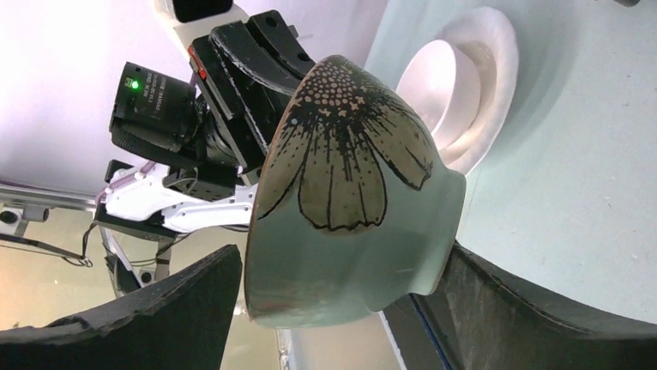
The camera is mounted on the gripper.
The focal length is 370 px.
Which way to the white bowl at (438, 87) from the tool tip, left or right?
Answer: right
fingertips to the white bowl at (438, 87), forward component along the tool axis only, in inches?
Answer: 10.1 inches
